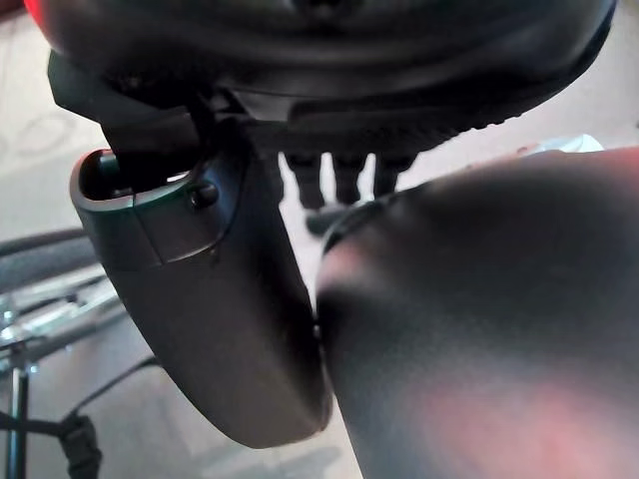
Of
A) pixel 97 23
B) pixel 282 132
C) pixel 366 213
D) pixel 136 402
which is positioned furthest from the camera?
pixel 136 402

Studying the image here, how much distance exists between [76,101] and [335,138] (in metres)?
0.042

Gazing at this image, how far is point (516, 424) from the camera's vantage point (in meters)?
0.043

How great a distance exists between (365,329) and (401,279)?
0.013 meters

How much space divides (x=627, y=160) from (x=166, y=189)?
7.6 cm

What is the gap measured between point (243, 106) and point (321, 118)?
0.013 metres

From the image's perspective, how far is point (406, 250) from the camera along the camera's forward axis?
6.5 cm

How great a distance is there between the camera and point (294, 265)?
0.062 meters

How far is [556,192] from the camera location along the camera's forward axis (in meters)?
0.054

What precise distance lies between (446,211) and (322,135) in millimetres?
31

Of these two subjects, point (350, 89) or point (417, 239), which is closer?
point (350, 89)

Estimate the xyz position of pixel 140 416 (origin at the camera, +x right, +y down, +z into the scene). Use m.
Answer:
(-0.320, 0.300, 0.541)

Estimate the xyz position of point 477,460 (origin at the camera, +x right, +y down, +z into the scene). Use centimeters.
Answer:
(2.3, 3.1, 4.4)

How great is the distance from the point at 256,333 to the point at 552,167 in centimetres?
6.4

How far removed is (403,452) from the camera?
5.1 centimetres

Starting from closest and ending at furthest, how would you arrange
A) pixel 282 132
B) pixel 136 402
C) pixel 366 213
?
pixel 282 132 → pixel 366 213 → pixel 136 402

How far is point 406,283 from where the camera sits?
6.1cm

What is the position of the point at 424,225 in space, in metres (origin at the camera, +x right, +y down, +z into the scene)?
(0.023, -0.005, 0.066)

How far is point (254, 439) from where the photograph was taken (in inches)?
3.04

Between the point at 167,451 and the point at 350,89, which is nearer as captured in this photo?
the point at 350,89

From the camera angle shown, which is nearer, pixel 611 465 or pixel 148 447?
pixel 611 465

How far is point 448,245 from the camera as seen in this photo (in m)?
0.061

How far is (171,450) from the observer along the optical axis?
1.783 ft
